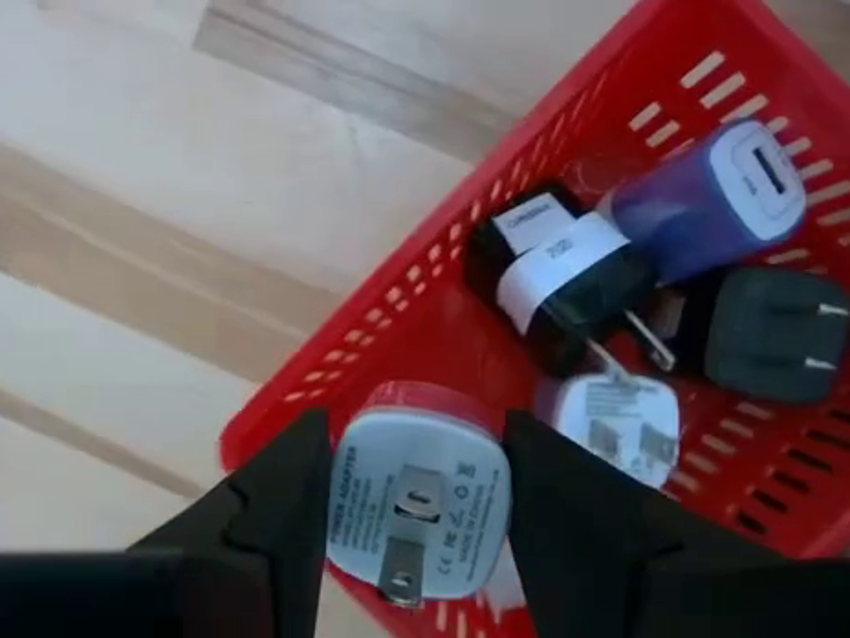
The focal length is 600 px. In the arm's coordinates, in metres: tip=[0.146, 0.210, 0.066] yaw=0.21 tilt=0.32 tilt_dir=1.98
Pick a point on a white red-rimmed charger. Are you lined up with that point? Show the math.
White red-rimmed charger: pixel (414, 497)
Going straight down, the gripper lands at: (417, 434)
Gap right in the image ≈ -0.001 m
Gap up in the image ≈ -0.006 m
Image right, in the arm's axes = (cos(yaw), sin(yaw)) = (cos(0.21), sin(0.21)) = (0.978, 0.208)
Image up, in the arm's axes = (-sin(yaw), cos(yaw)) = (-0.208, 0.978)
Move = gap right * image right + gap up * image up = -0.001 * (0.978, 0.208) + (-0.006) * (-0.208, 0.978) = (0.000, -0.006) m
New position = tip + move = (0.146, 0.210) + (0.000, -0.006) = (0.146, 0.204) m
Distance to move = sqrt(0.000^2 + (-0.006)^2) = 0.006 m
Lined up (within 0.02 m)? 0.006 < 0.02, so yes
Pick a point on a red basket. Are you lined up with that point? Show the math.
Red basket: pixel (799, 470)
Going straight down, the gripper lands at: (417, 434)
Gap right in the image ≈ 0.094 m
Gap up in the image ≈ -0.016 m
Image right, in the arm's axes = (cos(yaw), sin(yaw)) = (cos(0.21), sin(0.21)) = (0.978, 0.208)
Image up, in the arm's axes = (-sin(yaw), cos(yaw)) = (-0.208, 0.978)
Move = gap right * image right + gap up * image up = 0.094 * (0.978, 0.208) + (-0.016) * (-0.208, 0.978) = (0.095, 0.004) m
New position = tip + move = (0.146, 0.210) + (0.095, 0.004) = (0.241, 0.214) m
Distance to move = sqrt(0.095^2 + 0.004^2) = 0.095 m
Lined up (within 0.02 m)? 0.095 >= 0.02, so no
